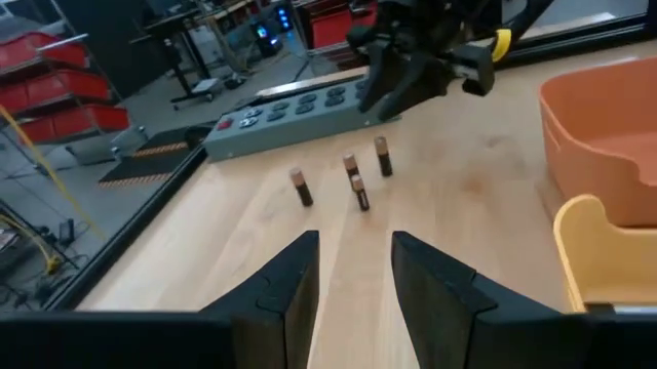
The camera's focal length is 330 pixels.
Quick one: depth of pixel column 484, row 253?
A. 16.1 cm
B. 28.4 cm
B. 28.4 cm
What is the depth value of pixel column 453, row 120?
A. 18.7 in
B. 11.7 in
A. 18.7 in
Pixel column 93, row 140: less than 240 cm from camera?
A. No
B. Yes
A. No
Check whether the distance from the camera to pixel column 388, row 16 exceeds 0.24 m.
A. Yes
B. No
A. Yes
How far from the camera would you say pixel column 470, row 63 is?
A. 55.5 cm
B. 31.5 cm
B. 31.5 cm
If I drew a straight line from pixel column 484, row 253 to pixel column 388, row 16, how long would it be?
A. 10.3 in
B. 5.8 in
A. 10.3 in
